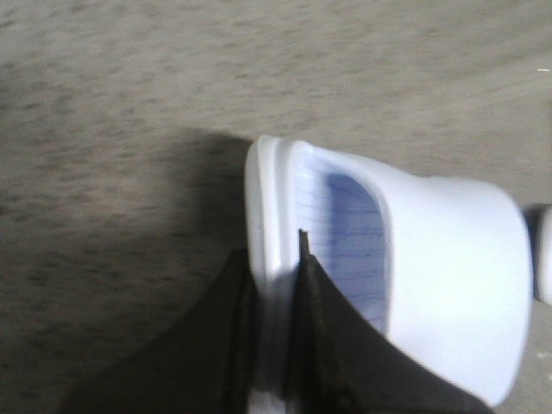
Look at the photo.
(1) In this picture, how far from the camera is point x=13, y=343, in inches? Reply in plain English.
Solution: Its depth is about 4.4 inches.
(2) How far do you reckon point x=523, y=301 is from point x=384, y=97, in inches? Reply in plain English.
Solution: The distance is about 4.9 inches.
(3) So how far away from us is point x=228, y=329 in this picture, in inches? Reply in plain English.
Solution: Roughly 3.0 inches from the viewpoint.
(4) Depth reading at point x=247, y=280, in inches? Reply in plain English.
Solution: 4.1 inches, roughly.
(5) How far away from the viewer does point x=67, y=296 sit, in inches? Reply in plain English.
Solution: Point x=67, y=296 sits about 4.8 inches away.
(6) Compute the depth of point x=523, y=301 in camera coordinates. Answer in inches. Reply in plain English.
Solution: That's 7.8 inches.
